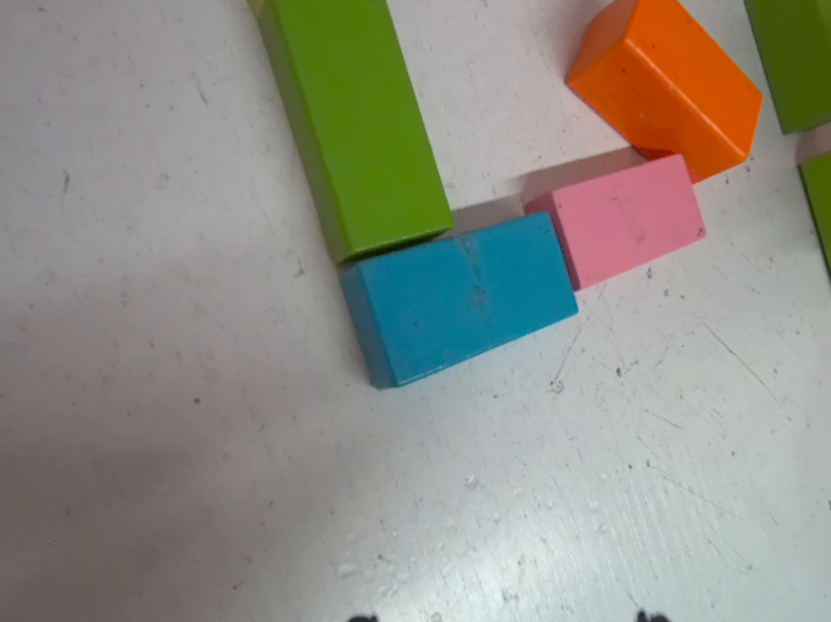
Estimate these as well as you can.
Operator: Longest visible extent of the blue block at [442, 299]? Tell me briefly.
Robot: Best guess, 60 mm.
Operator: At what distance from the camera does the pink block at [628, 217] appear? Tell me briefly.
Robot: Somewhere near 186 mm.
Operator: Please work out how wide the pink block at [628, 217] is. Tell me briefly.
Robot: I'd say 28 mm.
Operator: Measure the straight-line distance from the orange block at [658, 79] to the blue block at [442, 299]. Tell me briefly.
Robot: Roughly 96 mm in a straight line.
